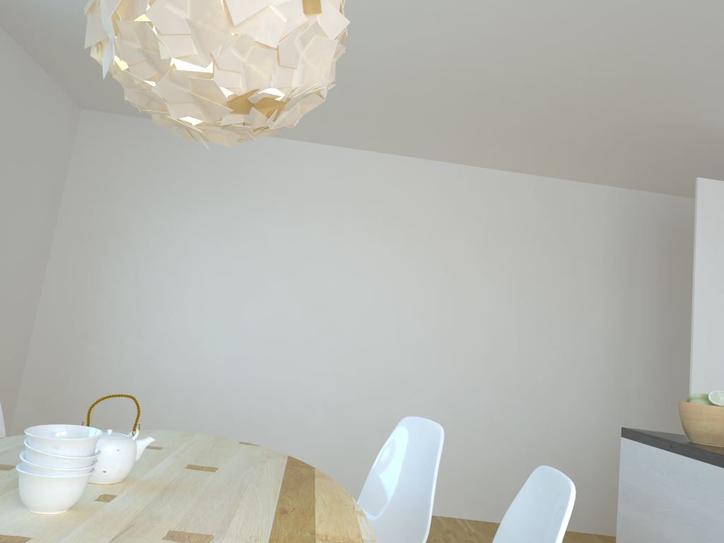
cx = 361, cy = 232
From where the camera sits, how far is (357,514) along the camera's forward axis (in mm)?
1562

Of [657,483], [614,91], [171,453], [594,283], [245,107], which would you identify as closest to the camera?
[245,107]

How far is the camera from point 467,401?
4.78m

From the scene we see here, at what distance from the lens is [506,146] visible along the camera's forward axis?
15.0 feet

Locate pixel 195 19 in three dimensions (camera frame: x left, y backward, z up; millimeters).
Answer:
(348, -1309, 445)

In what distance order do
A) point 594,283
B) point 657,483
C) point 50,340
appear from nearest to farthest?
point 657,483 < point 50,340 < point 594,283

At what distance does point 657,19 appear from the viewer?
2741 mm

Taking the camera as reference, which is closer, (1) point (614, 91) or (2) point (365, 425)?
(1) point (614, 91)

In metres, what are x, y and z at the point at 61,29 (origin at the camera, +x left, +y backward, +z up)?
(1.72, -3.59, 1.16)

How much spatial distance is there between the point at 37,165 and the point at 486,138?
10.3ft

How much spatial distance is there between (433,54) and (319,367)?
2530 mm

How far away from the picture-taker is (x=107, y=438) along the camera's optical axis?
5.11ft

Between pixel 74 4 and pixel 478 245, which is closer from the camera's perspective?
pixel 74 4

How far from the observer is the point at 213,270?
15.8 feet

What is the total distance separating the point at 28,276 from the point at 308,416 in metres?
2.25

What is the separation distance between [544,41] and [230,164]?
2.75m

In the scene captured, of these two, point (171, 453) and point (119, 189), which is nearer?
point (171, 453)

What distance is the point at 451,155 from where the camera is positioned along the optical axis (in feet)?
16.1

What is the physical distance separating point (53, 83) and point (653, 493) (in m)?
4.37

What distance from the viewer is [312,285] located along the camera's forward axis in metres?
4.85

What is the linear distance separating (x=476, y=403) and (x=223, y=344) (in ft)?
6.48

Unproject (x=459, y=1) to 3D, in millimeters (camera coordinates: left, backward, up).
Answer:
(-435, -2803, 1031)

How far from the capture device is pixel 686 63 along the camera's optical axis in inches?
121
